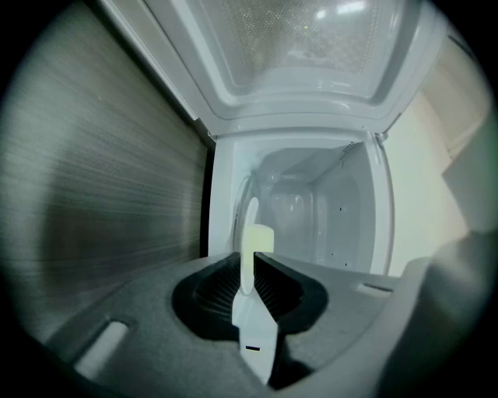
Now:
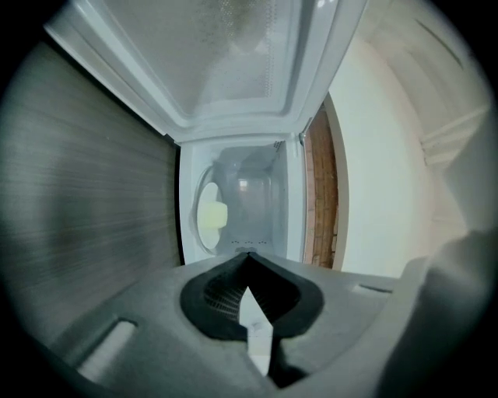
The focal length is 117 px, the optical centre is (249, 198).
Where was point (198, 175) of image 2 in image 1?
[238, 184]
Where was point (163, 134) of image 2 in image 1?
[195, 118]
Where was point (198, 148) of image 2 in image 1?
[242, 145]
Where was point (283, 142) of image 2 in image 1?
[360, 144]
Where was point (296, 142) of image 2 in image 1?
[375, 145]
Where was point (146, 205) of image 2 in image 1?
[154, 227]
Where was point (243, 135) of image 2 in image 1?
[312, 129]
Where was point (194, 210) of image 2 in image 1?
[233, 238]
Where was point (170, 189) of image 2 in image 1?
[196, 202]
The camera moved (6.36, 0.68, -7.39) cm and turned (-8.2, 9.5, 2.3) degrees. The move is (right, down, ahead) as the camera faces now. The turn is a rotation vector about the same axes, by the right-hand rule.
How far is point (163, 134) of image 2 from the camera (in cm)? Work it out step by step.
Match in image 1: (195, 118)
Lens distortion: too large to triangulate
Depth by eye ≈ 15.9 cm
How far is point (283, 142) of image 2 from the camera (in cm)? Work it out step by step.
Match in image 1: (360, 144)
Lens distortion: too large to triangulate
Depth by eye ≈ 20.4 cm
